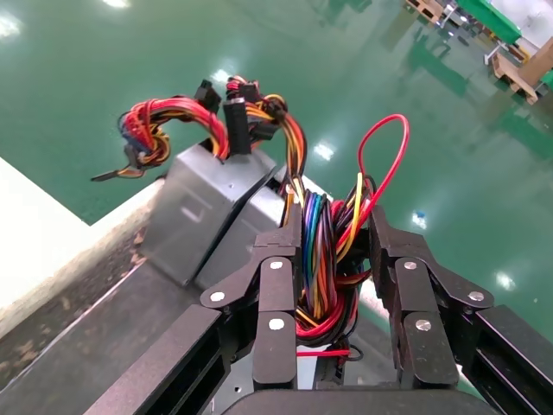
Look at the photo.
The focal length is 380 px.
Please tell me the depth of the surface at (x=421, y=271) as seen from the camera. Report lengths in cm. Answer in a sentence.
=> The surface at (x=421, y=271) appears at a camera distance of 10.8 cm.
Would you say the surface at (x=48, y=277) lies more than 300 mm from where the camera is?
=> Yes.
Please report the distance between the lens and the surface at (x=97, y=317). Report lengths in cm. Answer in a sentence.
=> The distance from the camera to the surface at (x=97, y=317) is 38.8 cm.
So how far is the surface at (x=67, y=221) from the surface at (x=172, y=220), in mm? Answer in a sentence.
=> In the real scene, the surface at (x=67, y=221) and the surface at (x=172, y=220) are separated by 345 mm, point to point.
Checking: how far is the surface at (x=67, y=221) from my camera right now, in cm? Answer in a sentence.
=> In this image, the depth of the surface at (x=67, y=221) is roughly 64.2 cm.
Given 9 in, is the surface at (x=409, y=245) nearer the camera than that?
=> Yes.
